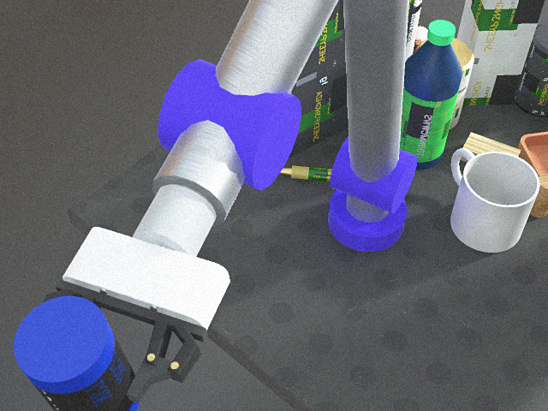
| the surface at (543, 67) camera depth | 1.04 metres |
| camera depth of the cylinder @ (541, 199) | 0.97 metres |
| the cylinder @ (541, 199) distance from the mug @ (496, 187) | 0.05 metres |
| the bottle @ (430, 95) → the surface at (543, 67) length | 0.20 metres |
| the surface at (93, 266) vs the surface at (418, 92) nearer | the surface at (93, 266) |
